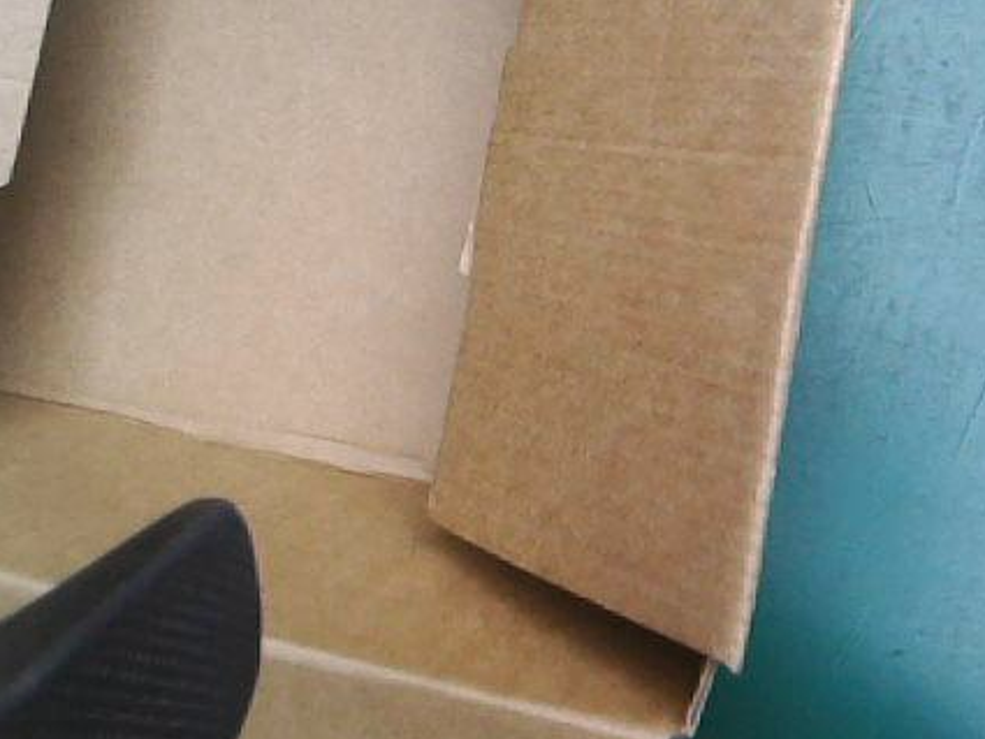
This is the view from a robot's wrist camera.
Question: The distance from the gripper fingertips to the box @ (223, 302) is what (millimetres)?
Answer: 248 mm

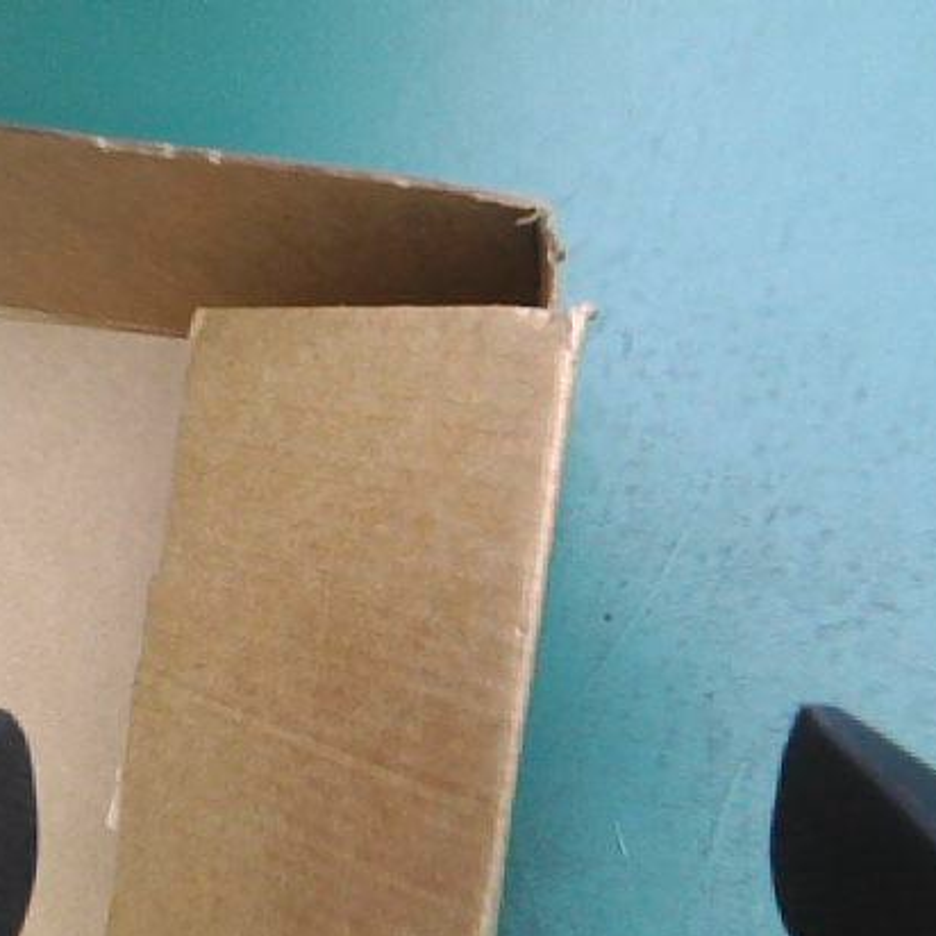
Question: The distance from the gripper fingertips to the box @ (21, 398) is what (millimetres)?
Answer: 224 mm

